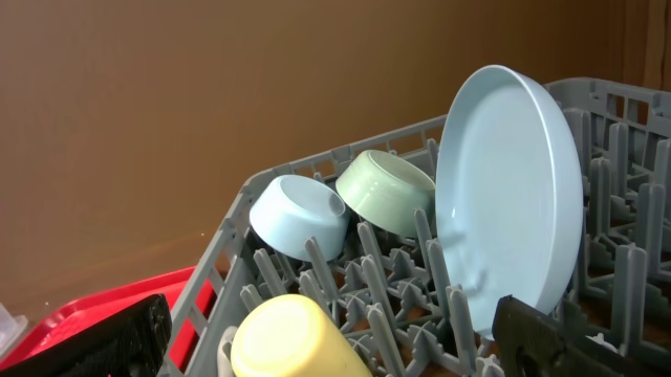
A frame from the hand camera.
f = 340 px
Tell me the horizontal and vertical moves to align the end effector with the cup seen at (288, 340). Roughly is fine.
Go 0.02 m left and 0.08 m down.
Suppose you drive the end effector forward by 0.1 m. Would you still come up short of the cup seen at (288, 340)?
No
